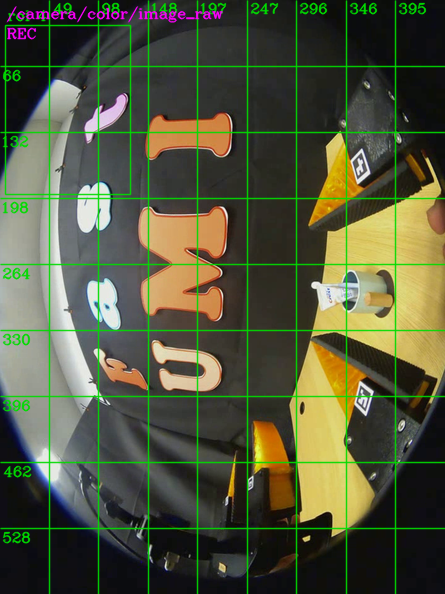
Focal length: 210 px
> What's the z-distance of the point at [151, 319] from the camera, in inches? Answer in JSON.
{"estimate_in": 25.0}
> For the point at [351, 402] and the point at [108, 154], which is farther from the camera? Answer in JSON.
{"estimate": "point at [108, 154]"}
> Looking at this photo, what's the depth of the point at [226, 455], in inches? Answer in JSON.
{"estimate_in": 27.9}
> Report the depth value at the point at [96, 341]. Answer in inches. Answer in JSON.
{"estimate_in": 28.8}
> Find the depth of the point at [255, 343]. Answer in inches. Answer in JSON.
{"estimate_in": 25.7}
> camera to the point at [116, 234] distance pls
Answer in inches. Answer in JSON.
{"estimate_in": 21.3}
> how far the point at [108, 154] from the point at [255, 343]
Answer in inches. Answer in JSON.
{"estimate_in": 34.6}
